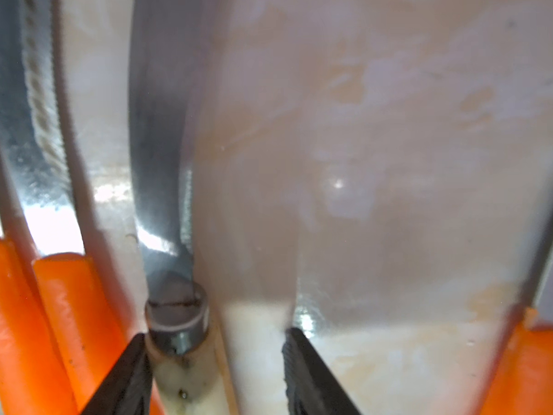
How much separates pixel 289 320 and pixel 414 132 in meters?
0.062

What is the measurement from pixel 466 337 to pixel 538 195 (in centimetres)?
4.8

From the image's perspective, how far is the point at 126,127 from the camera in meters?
0.066

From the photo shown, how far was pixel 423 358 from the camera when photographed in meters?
0.117

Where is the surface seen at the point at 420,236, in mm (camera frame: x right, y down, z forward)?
(37, 6, 92)

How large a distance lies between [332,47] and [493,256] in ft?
0.232

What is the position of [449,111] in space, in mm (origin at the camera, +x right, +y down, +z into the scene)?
(37, -20, 75)

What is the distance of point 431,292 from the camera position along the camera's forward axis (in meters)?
0.102

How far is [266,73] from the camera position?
0.065m

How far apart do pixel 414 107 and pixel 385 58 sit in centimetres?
1.3

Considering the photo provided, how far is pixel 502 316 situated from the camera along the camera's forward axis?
110 millimetres

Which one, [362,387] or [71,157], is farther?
[362,387]

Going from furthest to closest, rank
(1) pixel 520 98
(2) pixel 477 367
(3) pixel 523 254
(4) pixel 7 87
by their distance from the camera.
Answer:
(2) pixel 477 367 > (3) pixel 523 254 > (1) pixel 520 98 > (4) pixel 7 87

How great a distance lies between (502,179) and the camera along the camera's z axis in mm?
85

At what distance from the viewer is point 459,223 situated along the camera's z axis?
0.091 metres

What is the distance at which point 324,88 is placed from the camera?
0.225 ft

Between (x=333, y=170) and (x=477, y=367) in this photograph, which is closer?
(x=333, y=170)

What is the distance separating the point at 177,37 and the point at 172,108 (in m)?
0.014

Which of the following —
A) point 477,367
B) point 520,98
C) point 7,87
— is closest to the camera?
point 7,87

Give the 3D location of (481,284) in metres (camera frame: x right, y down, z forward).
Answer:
(0.056, 0.019, 0.102)

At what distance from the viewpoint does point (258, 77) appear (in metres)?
0.065

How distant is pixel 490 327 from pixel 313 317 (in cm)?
5.3
